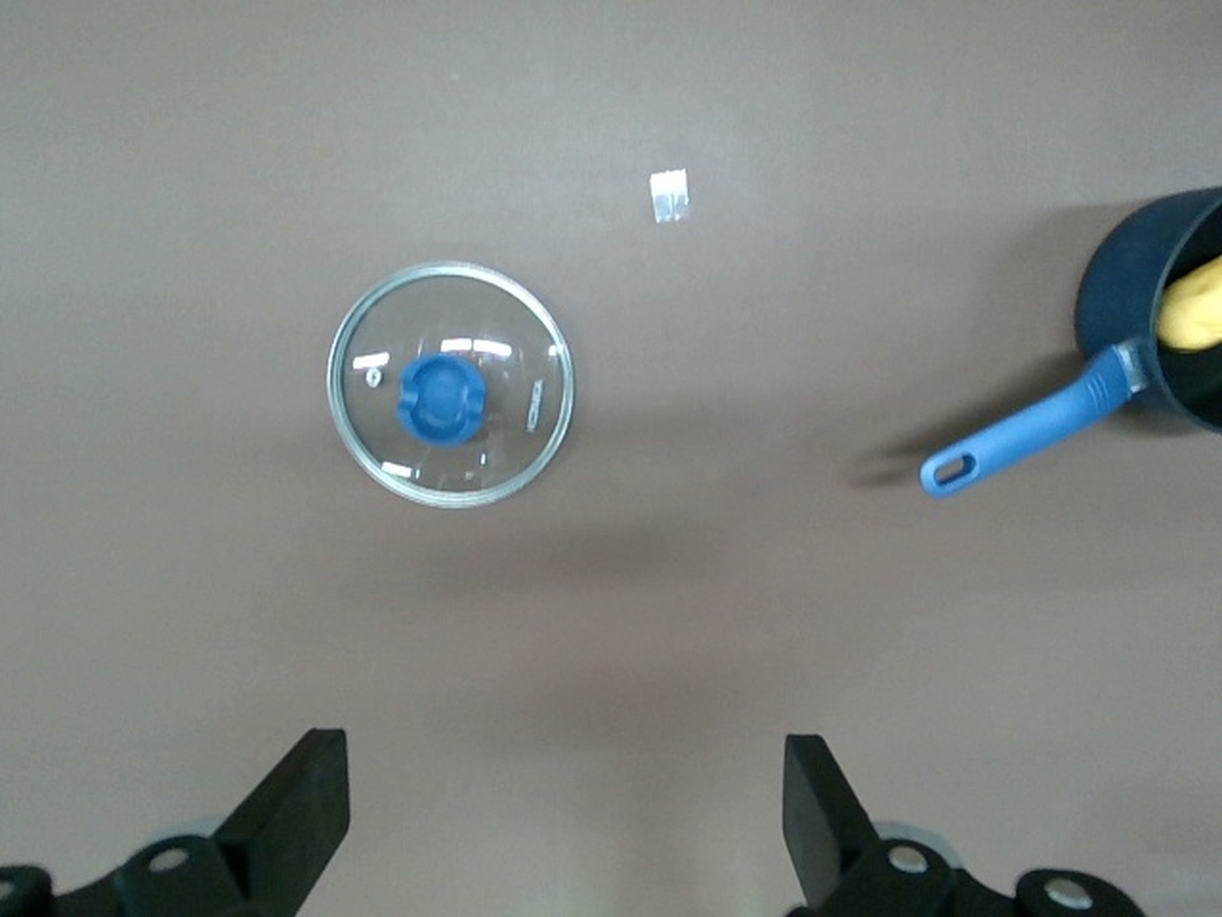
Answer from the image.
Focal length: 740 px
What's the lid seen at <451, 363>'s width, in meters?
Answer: 0.170 meters.
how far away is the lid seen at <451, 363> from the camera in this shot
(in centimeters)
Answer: 48.5 centimeters.
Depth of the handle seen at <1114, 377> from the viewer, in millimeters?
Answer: 487 millimeters.
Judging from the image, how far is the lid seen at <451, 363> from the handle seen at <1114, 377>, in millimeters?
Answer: 438 millimeters.
